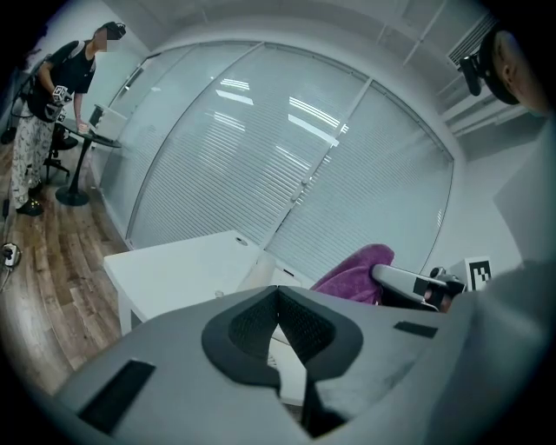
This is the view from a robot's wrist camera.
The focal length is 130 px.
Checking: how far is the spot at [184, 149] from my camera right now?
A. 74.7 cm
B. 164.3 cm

A

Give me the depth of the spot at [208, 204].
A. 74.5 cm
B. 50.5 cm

A

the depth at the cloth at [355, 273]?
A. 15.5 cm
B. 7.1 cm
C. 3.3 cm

A

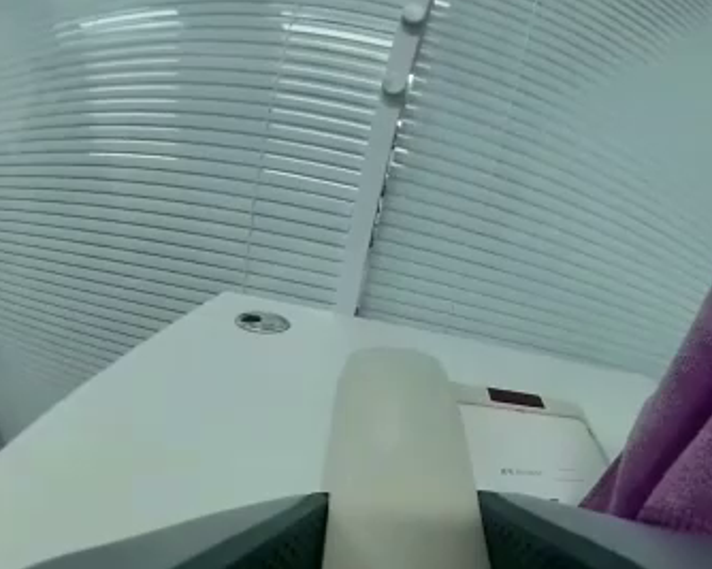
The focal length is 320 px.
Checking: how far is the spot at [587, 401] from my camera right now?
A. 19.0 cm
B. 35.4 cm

B

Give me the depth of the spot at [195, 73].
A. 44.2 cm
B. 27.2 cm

A

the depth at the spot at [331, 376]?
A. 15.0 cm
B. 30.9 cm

B

